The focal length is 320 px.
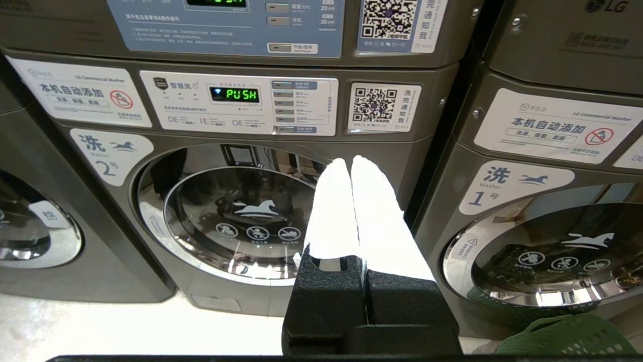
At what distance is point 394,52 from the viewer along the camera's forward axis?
0.424m

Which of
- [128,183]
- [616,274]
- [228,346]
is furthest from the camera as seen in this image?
[228,346]

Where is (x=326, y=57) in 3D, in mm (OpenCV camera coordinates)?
(4, -160, 424)

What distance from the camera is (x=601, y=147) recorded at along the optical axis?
0.480 m

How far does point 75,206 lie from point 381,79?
0.750m

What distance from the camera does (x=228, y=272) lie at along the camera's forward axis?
0.878 metres

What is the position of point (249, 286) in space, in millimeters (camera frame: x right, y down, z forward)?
(-219, 313, 975)

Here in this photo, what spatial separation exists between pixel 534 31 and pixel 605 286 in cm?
75.2

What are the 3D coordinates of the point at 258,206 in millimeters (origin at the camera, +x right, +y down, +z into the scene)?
(-138, 55, 709)

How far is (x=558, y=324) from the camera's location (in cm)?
90.1

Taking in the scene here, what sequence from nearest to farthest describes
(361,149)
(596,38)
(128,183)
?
1. (596,38)
2. (361,149)
3. (128,183)

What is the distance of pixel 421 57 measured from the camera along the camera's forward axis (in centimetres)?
42.9

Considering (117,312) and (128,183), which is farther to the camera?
(117,312)

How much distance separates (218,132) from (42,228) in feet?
2.150

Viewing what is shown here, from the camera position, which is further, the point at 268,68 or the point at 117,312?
the point at 117,312

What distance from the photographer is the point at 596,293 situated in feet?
2.663

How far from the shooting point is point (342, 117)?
50.5 cm

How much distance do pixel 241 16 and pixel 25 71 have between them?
350 millimetres

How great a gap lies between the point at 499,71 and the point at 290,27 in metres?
0.281

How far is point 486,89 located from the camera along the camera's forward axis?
465 millimetres

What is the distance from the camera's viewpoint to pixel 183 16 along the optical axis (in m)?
0.388

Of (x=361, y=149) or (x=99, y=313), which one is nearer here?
(x=361, y=149)

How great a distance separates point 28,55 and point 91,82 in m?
0.079
